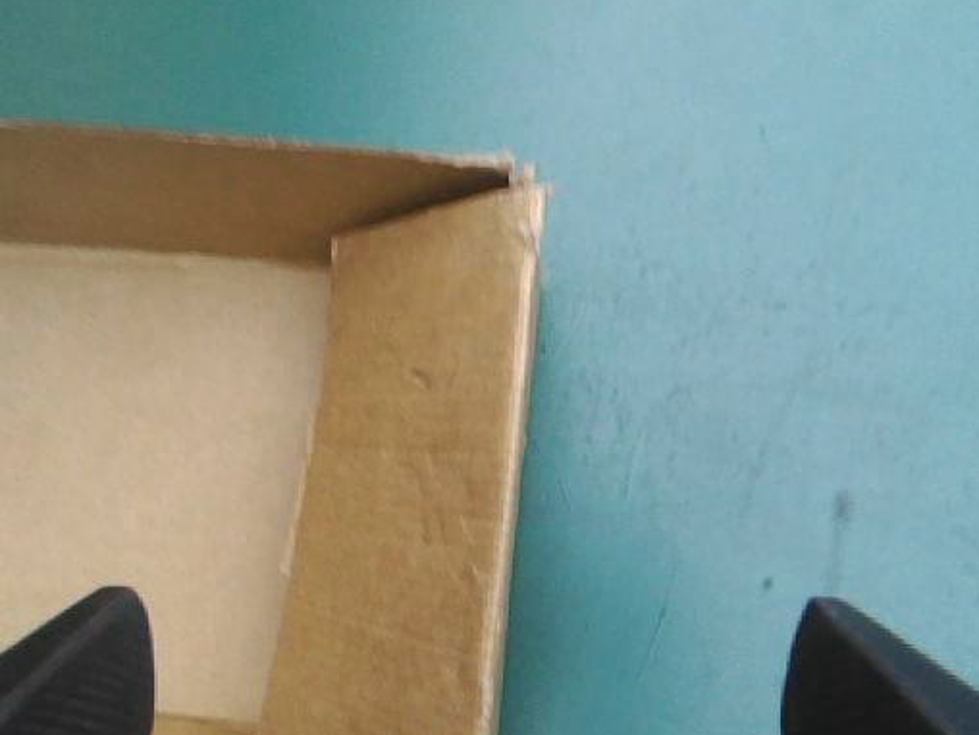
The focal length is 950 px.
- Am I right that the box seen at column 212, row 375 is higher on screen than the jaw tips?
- Yep.
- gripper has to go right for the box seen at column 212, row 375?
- Nope.
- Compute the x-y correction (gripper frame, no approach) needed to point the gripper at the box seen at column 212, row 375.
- Left: 97 mm and down: 45 mm.
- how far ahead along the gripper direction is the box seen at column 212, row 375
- Approx. 245 mm.
